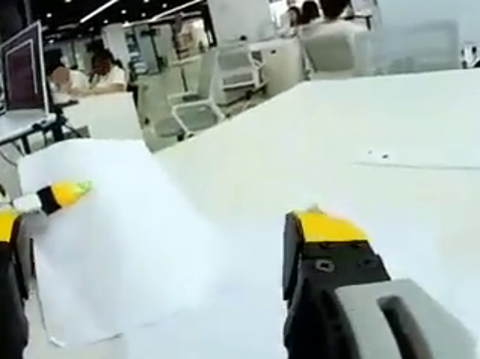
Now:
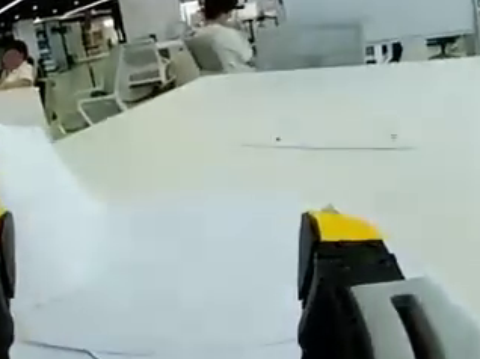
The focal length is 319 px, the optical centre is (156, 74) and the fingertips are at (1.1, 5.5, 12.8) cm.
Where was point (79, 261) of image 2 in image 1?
[189, 281]
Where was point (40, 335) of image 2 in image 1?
out of view
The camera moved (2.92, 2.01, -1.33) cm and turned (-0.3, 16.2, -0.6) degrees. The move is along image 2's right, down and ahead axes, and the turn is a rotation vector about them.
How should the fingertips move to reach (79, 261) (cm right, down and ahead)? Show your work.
Match in image 1: (189, 281)
Lens distortion: too large to triangulate
Depth ≈ 28.0 cm
Right of the camera ≈ -7.9 cm
Down from the camera ≈ 19.3 cm
Offset = (right, down, depth) − fingertips = (-7.9, 19.3, 28.0) − (1.1, 5.5, 12.8) = (-9.0, 13.8, 15.2) cm
Between the fingers? no
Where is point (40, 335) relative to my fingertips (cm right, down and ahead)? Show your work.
Match in image 1: out of view, so can't triangulate
Depth ≈ 17.8 cm
Right of the camera ≈ -9.4 cm
Down from the camera ≈ 21.1 cm
Offset = (right, down, depth) − fingertips = (-9.4, 21.1, 17.8) − (1.1, 5.5, 12.8) = (-10.5, 15.6, 5.0) cm
Between the fingers? no
